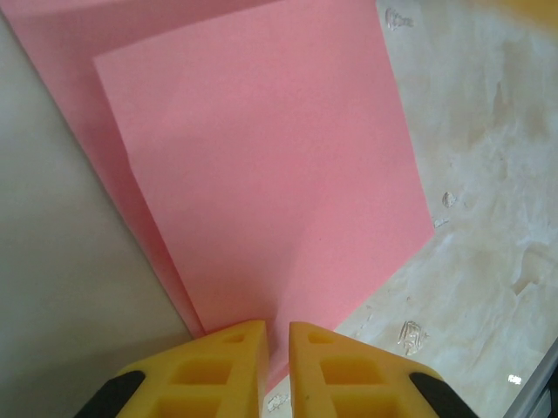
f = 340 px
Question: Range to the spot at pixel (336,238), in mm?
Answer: 106 mm.

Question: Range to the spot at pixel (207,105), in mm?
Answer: 79 mm.

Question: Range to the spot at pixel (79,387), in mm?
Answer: 71 mm.

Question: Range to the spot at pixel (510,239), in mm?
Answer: 174 mm.

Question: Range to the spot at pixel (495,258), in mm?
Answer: 167 mm.

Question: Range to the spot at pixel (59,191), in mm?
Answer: 65 mm.

